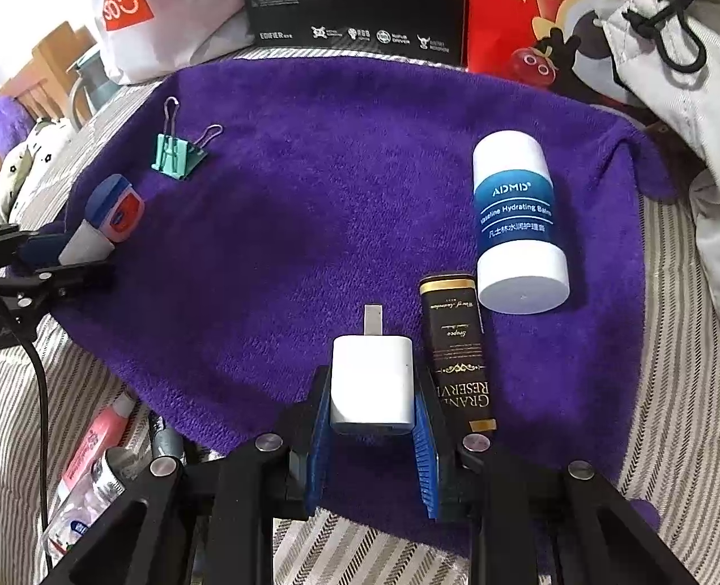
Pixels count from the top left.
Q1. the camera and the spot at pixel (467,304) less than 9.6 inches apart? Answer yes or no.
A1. yes

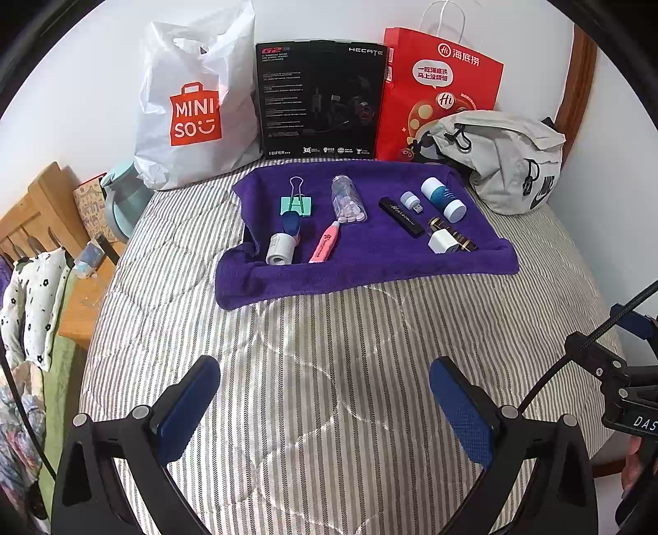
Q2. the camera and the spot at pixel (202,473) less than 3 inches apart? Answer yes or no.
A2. no

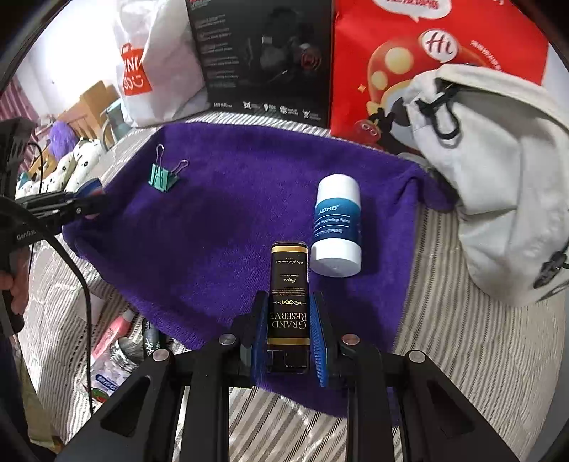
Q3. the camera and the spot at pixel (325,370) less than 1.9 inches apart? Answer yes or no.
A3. no

